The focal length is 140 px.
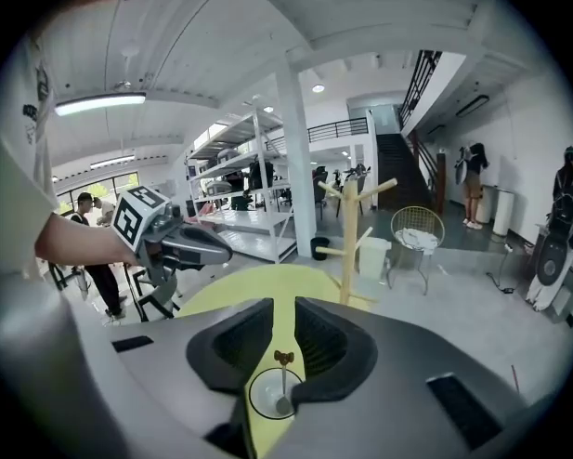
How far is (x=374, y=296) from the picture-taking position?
1.187 meters

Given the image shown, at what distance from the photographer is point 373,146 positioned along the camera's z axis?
2.538 m

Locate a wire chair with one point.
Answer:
(418, 235)

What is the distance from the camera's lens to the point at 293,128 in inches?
59.39

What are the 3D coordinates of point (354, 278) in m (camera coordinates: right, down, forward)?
(0.779, 0.562, 1.480)

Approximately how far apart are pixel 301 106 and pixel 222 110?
1.663m

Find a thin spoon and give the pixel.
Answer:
(284, 374)

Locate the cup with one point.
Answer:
(273,394)

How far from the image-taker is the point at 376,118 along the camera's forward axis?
512.2 centimetres

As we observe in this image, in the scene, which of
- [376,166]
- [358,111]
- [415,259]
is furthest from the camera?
[358,111]

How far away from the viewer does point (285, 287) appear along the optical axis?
0.535 meters

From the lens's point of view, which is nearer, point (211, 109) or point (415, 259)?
point (415, 259)

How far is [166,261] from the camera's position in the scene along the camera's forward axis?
0.199 m

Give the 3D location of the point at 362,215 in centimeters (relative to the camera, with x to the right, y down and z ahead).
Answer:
(156.6, -29.6, 267.8)

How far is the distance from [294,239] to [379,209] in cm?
222.6

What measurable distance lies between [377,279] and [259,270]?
1430 mm

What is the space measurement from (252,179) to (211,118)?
2.324m

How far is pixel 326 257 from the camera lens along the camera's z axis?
76.98 inches

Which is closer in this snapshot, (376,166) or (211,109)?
(211,109)

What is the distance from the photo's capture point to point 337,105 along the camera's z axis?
5.307m
